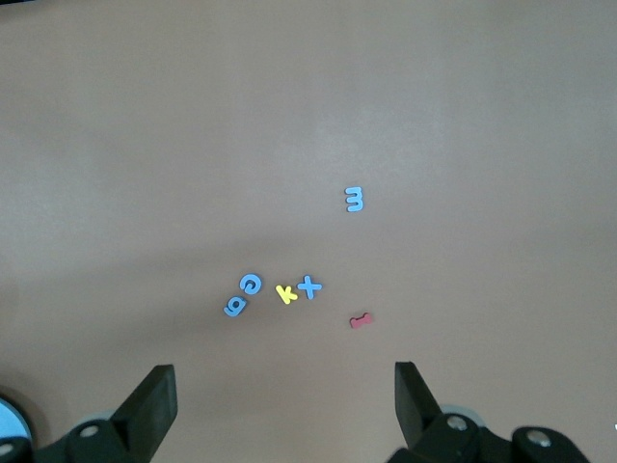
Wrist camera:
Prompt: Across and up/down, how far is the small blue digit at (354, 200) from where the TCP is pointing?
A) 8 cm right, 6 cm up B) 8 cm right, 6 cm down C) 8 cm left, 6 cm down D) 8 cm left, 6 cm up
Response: A

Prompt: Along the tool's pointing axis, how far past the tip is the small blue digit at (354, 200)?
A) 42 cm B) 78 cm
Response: A

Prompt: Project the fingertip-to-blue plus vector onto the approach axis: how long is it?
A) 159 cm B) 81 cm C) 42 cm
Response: C

